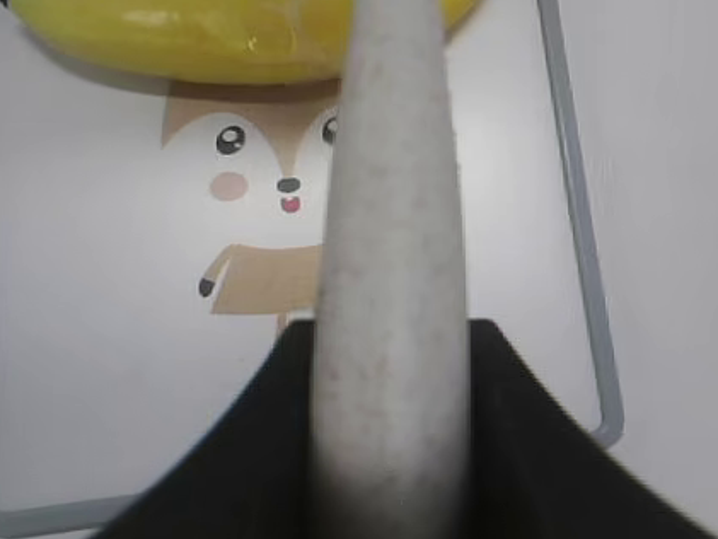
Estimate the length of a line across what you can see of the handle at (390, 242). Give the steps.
Actual size ≈ 1.7 cm
Opposite edges: (324, 242), (463, 242)
Apparent size = 463 - 324 = 139 px
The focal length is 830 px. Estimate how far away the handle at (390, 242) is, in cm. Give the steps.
Depth = focal length × actual size / apparent size = 830 × 1.7 / 139 = 10.2 cm
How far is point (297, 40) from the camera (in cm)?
28.5
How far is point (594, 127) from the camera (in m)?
0.319
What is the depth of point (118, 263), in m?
0.295
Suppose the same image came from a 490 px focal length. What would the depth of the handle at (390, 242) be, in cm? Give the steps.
Depth = focal length × actual size / apparent size = 490 × 1.7 / 139 = 6.0 cm
